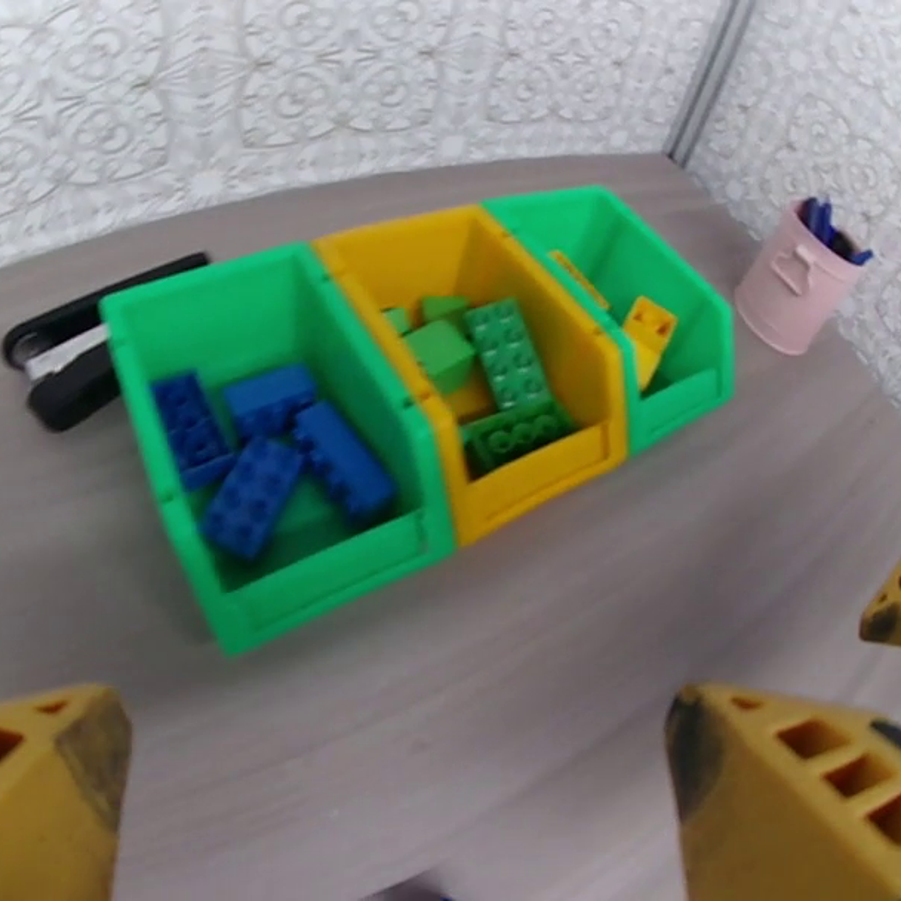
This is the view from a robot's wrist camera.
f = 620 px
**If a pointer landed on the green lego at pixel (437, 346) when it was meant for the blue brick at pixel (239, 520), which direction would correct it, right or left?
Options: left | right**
left

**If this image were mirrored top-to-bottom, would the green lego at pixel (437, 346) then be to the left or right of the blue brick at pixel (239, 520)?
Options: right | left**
right

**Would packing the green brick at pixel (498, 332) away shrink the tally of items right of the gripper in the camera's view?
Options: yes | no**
yes

